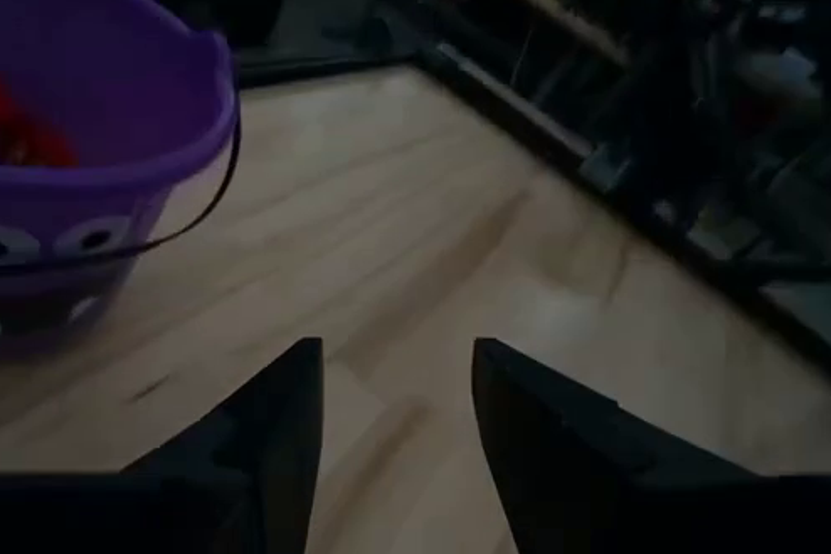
[request] lateral delta fingertips to the purple bucket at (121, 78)
No need to be exact.
[reply] Left: 12cm.
[request] Along the approach axis only, how far from the fingertips to the purple bucket? No need to be exact.
[reply] 18cm.
